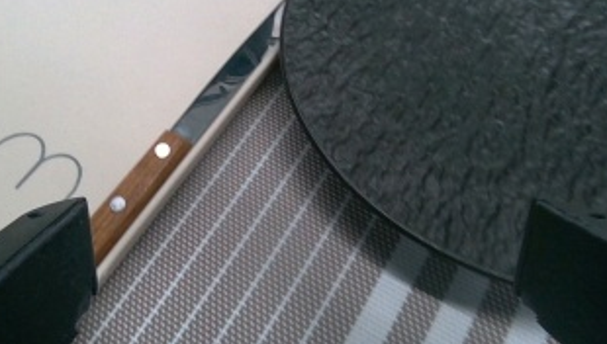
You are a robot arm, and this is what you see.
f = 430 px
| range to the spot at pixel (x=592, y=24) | 19.9 cm |
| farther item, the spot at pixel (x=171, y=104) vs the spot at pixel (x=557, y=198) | The spot at pixel (x=171, y=104) |
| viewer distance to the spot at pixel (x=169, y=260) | 16.0 cm |
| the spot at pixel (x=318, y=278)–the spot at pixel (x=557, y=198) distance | 9.0 cm |
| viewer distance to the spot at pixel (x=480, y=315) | 15.4 cm |
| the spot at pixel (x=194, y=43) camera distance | 20.7 cm |
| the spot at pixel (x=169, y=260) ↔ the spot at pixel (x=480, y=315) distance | 11.5 cm |
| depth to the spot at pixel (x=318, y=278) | 15.9 cm |
